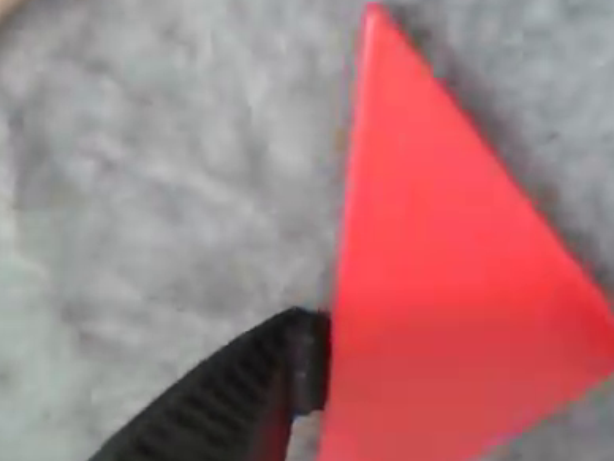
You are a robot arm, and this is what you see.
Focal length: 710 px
camera range to the red triangle seen at (454, 301) - 0.11 m
camera proximity the spot at pixel (203, 460) vs the spot at pixel (133, 322) - the spot at pixel (203, 460)
the spot at pixel (182, 181) distance to camera - 0.10 m
camera range to the spot at pixel (79, 398) - 0.12 m
distance from camera to the spot at pixel (367, 75) - 0.09 m
